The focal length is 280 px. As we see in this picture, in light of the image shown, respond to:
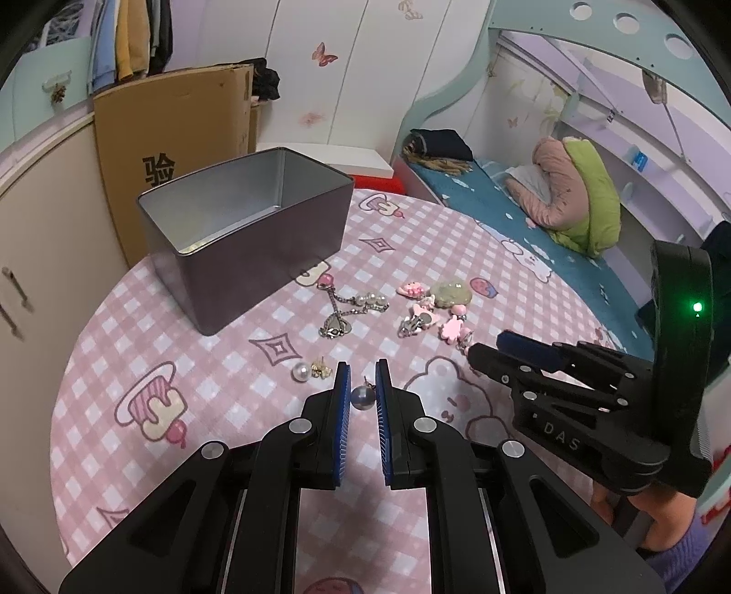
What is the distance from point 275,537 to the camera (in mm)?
40

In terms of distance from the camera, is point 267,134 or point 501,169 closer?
point 267,134

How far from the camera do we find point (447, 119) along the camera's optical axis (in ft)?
4.32

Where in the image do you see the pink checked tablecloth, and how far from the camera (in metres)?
(229, 366), 0.156 metres

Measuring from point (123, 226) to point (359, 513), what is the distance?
100.6 centimetres

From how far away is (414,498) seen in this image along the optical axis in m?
0.13

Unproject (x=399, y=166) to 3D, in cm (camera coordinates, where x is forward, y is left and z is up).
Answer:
(139.8, -20.8, 75.4)

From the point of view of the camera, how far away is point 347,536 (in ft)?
0.35

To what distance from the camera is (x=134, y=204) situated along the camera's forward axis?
61.3cm

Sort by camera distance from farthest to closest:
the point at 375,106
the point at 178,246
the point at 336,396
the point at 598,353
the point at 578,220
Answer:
the point at 375,106 → the point at 578,220 → the point at 178,246 → the point at 598,353 → the point at 336,396

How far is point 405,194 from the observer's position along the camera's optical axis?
131.8 cm

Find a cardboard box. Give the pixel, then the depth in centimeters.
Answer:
(178, 137), 52.6 centimeters

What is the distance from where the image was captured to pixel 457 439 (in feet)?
0.23

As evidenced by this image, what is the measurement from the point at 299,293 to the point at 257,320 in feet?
0.13

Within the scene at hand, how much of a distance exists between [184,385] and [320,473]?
0.394ft

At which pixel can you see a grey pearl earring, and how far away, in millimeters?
(362,398), 120 millimeters

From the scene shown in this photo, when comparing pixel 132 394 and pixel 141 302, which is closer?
pixel 132 394

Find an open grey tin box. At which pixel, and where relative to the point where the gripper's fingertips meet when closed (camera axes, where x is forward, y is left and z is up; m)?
(247, 238), offset (0.015, 0.063, 0.072)

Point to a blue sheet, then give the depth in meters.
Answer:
(499,211), 1.161 meters

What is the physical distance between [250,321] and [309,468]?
0.438 feet

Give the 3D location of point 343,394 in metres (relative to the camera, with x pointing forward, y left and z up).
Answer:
(0.097, 0.006, -0.032)

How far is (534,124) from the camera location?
4.516ft
